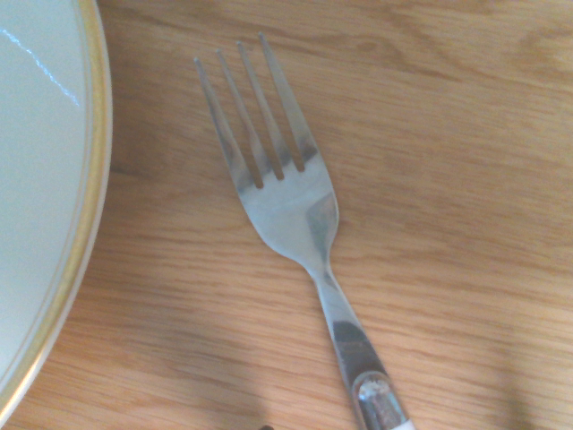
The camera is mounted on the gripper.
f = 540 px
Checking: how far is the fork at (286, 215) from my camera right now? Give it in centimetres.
Around 15.5 cm.

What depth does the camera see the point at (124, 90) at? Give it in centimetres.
Maybe 16.6 cm.

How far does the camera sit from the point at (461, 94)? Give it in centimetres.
The depth is 15.9 cm.

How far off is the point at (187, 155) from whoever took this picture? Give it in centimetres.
The camera is 16.1 cm from the point at (187, 155).

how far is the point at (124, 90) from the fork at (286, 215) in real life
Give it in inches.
Around 2.5 in.

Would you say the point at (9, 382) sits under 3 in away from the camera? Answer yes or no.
No.

